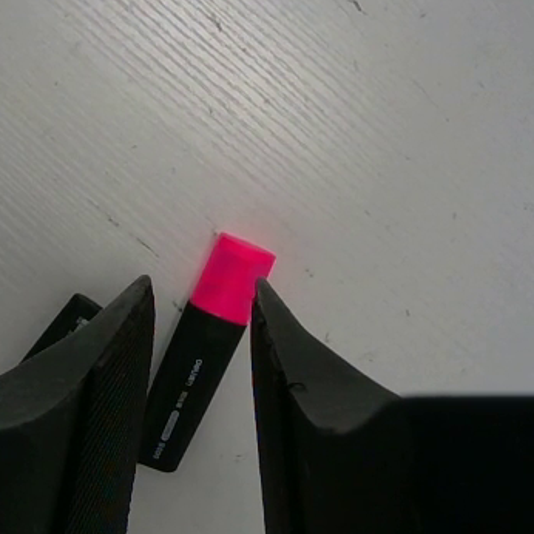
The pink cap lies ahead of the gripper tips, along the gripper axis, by 6.5 cm.
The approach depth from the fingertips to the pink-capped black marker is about 4.7 cm.
